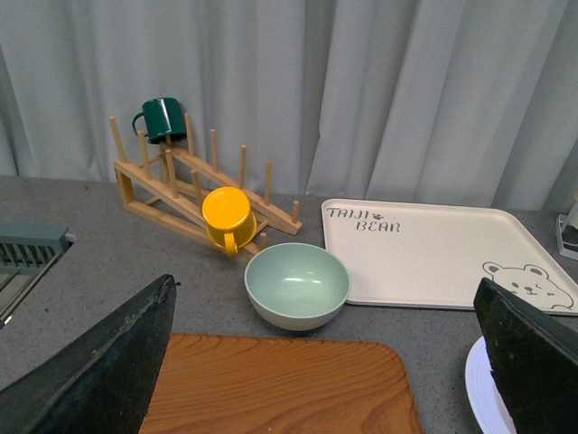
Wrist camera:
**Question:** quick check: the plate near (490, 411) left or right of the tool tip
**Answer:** right

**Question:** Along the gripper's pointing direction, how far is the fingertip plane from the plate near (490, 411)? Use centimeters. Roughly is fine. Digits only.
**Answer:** 13

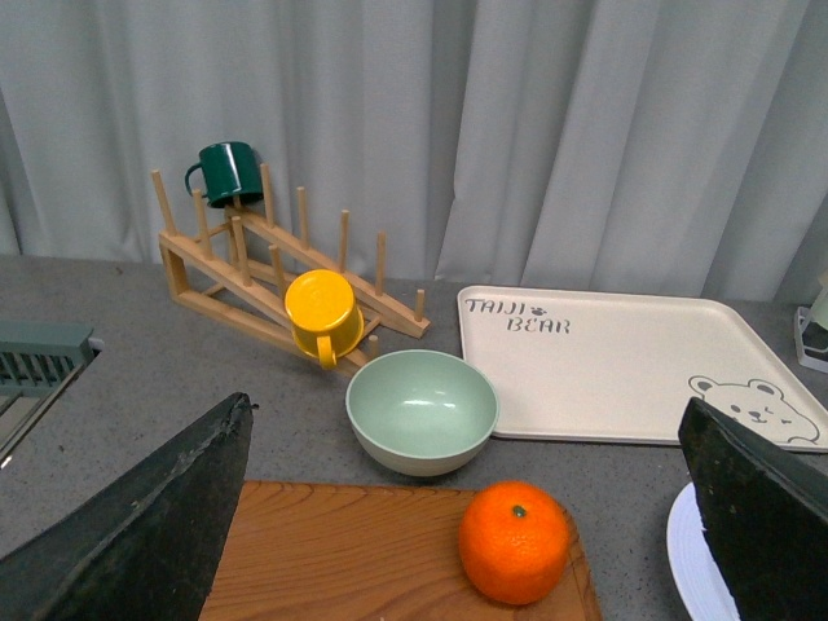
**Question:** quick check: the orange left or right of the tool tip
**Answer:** right

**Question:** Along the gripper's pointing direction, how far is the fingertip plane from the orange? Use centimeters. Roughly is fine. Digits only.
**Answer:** 14

